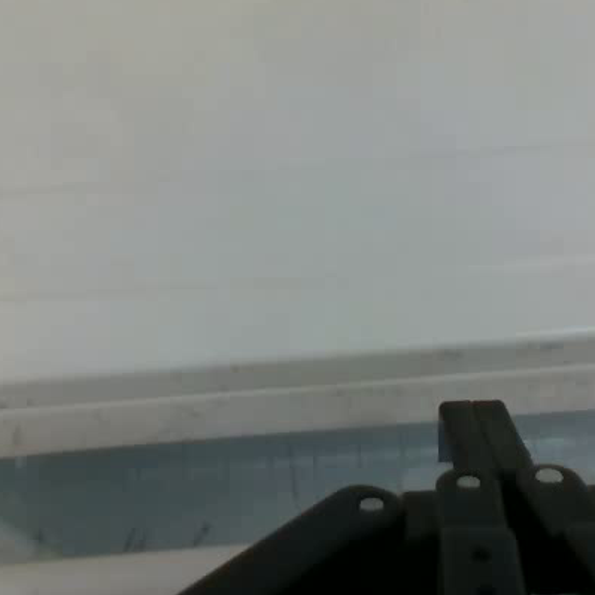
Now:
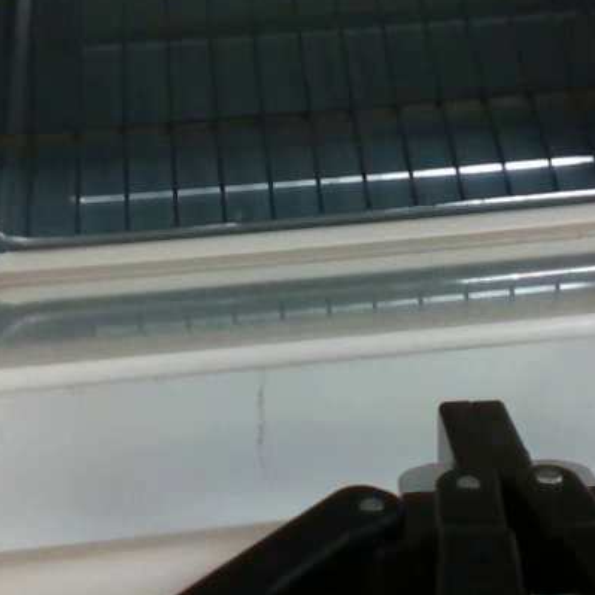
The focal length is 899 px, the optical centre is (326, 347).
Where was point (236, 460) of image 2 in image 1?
out of view
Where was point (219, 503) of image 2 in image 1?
out of view
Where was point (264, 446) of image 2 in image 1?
out of view
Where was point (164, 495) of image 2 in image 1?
out of view
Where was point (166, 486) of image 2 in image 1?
out of view
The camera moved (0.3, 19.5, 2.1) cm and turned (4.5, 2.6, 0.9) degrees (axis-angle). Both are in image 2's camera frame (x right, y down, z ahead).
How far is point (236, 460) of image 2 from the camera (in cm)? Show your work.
Match in image 1: out of view, so can't triangulate
Estimated depth ≈ 44.3 cm
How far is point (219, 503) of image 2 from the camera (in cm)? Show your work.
Match in image 1: out of view, so can't triangulate
Estimated depth ≈ 43.2 cm
